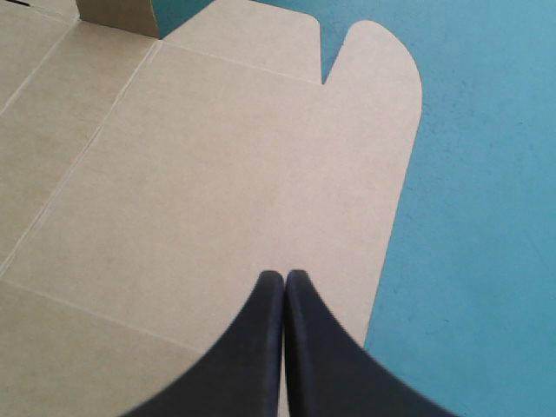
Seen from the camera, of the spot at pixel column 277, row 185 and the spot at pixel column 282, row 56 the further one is the spot at pixel column 282, row 56.
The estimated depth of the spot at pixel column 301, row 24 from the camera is 481 mm.
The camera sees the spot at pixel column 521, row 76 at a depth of 458 mm.
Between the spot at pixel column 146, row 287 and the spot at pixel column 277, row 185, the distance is 138 mm.
